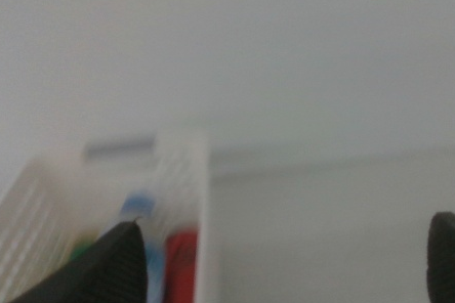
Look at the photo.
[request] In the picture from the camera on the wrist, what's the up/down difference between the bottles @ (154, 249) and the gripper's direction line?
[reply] Down: 21.1cm.
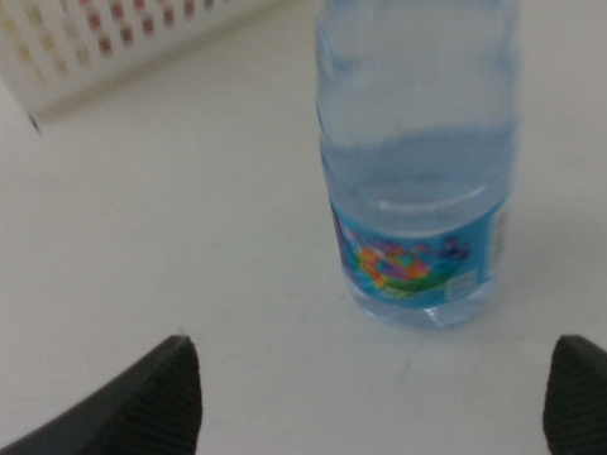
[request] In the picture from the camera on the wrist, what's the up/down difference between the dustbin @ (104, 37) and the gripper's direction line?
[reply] Up: 6.1cm.
